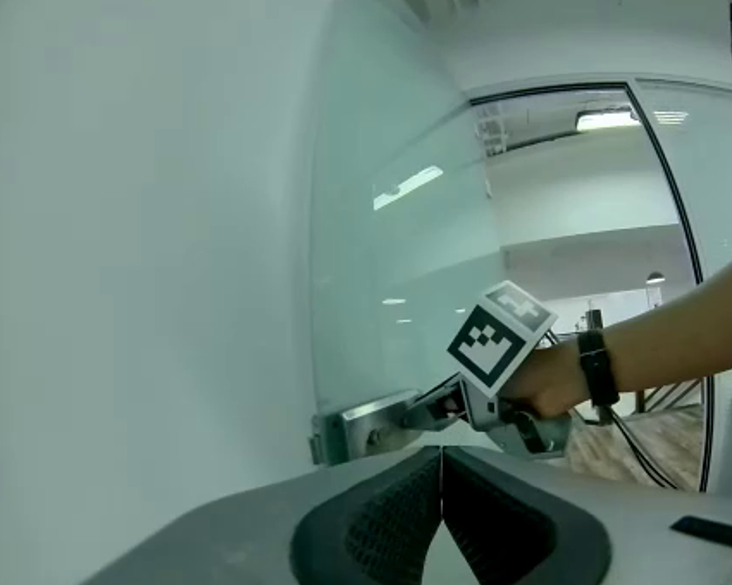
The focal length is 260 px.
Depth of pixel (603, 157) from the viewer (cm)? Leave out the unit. 206
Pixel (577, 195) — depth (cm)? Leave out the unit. 221
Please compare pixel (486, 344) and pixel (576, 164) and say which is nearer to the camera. pixel (486, 344)
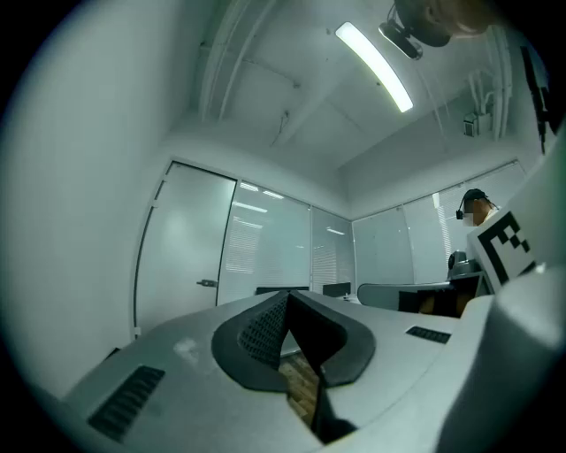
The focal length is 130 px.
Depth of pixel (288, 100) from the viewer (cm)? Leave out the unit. 174
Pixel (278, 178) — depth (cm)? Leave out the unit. 211
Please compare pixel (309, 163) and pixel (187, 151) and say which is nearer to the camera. pixel (187, 151)
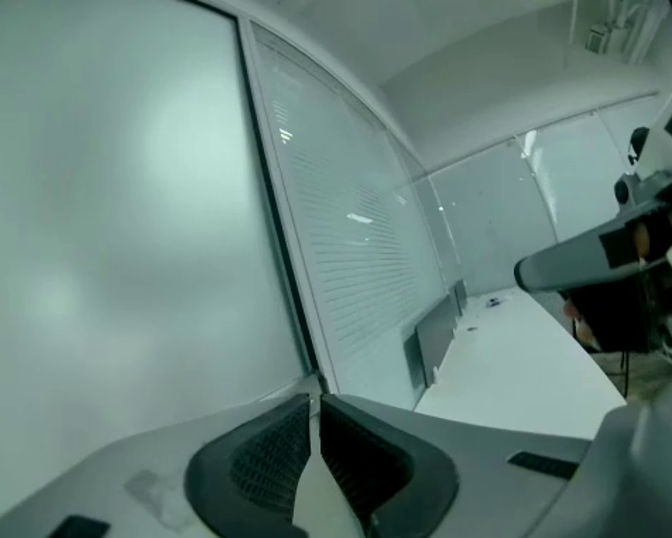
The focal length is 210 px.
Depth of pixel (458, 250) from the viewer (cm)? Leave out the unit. 245
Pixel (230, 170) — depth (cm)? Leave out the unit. 36
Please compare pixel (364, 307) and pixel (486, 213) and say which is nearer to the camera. pixel (364, 307)
